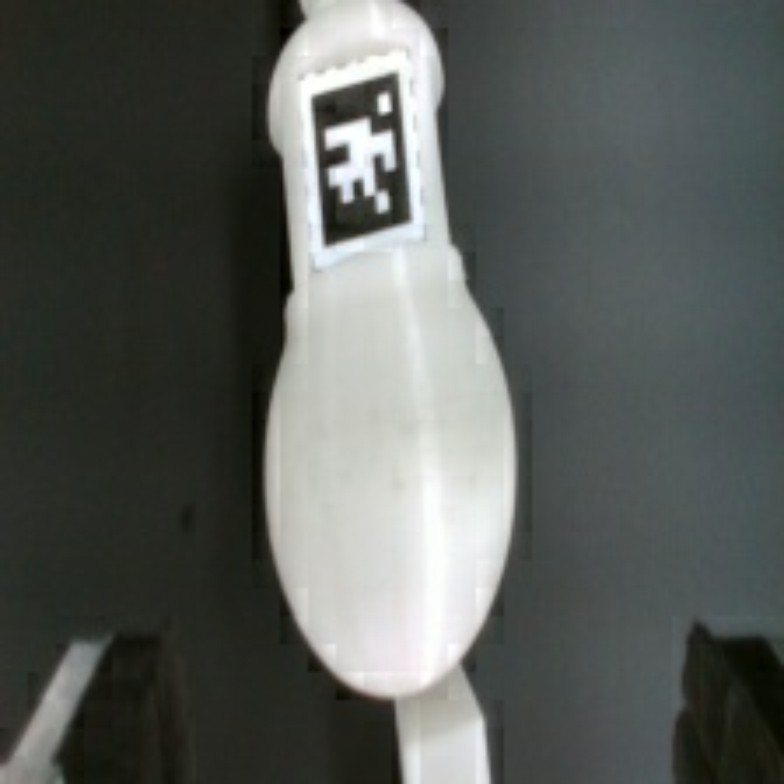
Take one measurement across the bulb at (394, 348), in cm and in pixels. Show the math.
True size ≈ 4.6 cm
Edge pixels: (285, 348), (491, 348)
Apparent size = 491 − 285 = 206 px
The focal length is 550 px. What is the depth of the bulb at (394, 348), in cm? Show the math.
Depth = focal length × true size / apparent size = 550 × 4.6 / 206 = 12.3 cm
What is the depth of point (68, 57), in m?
0.157
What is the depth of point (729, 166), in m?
0.177
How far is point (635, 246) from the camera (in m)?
0.173
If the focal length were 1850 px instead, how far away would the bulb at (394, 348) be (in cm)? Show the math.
Depth = focal length × true size / apparent size = 1850 × 4.6 / 206 = 41.3 cm
